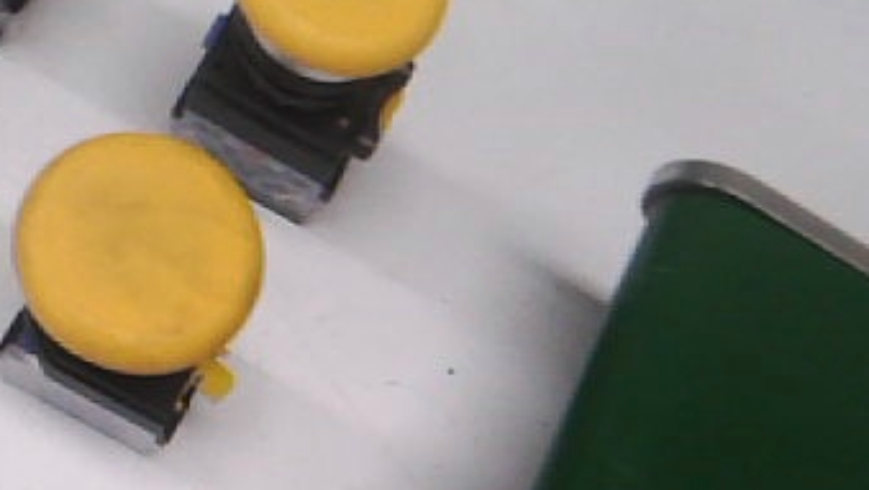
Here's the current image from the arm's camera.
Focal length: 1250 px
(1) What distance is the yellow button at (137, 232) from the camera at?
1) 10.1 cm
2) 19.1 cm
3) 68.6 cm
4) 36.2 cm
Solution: 2) 19.1 cm
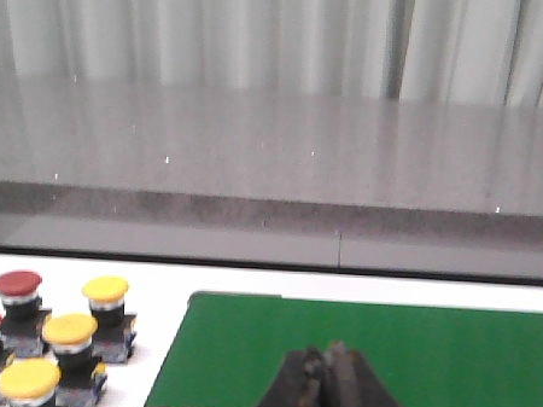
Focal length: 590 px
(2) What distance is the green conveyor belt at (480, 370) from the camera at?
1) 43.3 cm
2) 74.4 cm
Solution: 1) 43.3 cm
